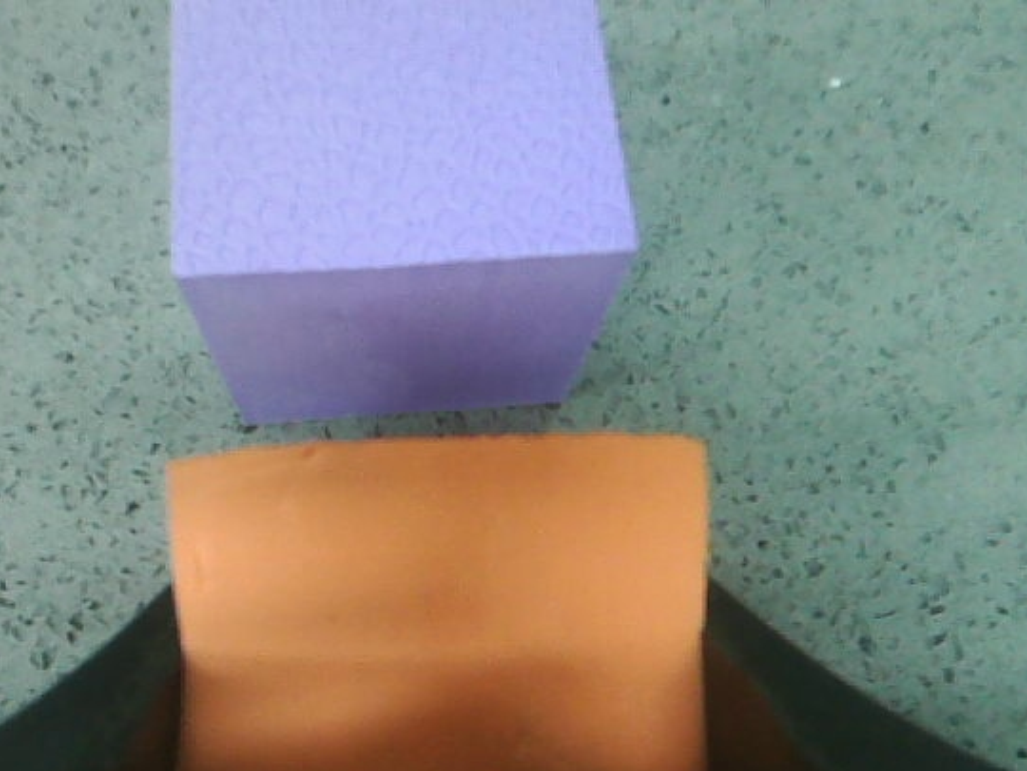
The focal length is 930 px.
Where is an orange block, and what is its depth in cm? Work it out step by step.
Pixel: (442, 632)
Edges: (186, 676), (701, 673)
Span in the image = √((701 − 186)² + (676 − 673)²) = 515 px
True span ≈ 5.2 cm
Depth = focal length × true span ÷ span in the image = 930 × 5.2 ÷ 515 = 9.4 cm
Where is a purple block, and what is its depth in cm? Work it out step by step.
Pixel: (407, 237)
Edges: (173, 211), (629, 205)
Span in the image = √((629 − 173)² + (211 − 205)²) = 456 px
True span ≈ 5.9 cm
Depth = focal length × true span ÷ span in the image = 930 × 5.9 ÷ 456 = 12.0 cm
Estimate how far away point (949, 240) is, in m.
0.191
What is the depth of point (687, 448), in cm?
9.9
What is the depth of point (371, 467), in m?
0.096
